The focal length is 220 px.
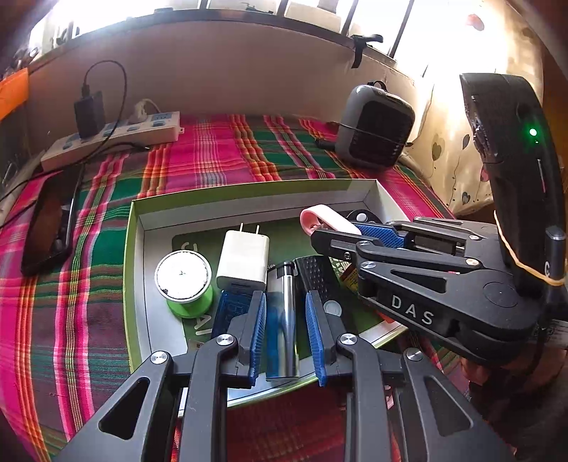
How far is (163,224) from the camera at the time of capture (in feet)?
0.534

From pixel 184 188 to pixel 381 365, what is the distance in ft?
0.704

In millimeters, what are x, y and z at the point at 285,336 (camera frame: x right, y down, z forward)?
(1, 49, 106)

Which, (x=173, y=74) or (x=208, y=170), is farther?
(x=173, y=74)

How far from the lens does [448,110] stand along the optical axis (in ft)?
1.182

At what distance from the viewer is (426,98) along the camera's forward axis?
1.211ft

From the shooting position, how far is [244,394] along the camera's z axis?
0.342 feet

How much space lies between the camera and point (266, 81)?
335 mm

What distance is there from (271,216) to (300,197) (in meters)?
0.033

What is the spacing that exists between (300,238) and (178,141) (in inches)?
9.03

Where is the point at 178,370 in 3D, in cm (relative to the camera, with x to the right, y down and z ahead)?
(-3.9, 4.8, 6.4)

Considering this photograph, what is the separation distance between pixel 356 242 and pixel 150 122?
0.326 m

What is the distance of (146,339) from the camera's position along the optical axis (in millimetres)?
107

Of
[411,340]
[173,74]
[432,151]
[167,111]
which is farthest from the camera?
[432,151]

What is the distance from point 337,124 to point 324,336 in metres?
0.476

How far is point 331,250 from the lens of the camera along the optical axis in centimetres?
14.0

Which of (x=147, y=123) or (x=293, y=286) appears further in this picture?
(x=147, y=123)

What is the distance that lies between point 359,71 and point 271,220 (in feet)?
1.379

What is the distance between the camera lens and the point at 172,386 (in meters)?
0.058

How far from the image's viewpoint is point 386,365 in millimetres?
66

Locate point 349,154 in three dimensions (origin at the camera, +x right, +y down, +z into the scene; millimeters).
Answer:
(100, -132, 303)

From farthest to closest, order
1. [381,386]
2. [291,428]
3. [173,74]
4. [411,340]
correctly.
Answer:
[173,74] > [411,340] > [291,428] > [381,386]

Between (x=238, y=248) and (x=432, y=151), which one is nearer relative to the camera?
(x=238, y=248)
